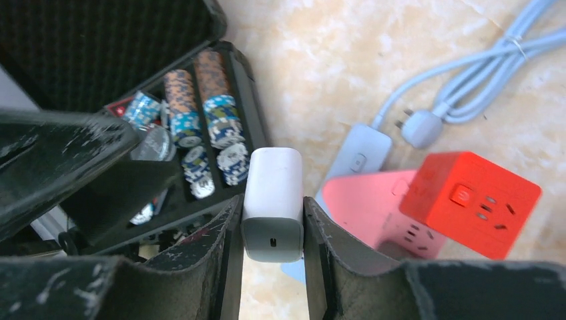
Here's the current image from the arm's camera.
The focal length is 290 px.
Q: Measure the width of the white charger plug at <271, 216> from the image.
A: 25 mm.
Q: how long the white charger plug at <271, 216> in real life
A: 55 mm.
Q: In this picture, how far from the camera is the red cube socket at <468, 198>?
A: 192 mm.
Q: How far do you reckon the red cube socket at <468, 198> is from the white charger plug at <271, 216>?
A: 149 mm.
